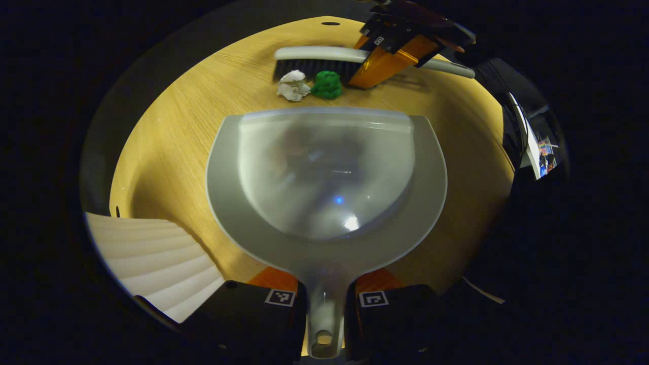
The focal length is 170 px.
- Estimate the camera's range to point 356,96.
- 27cm
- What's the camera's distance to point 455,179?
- 26cm
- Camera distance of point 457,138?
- 26cm
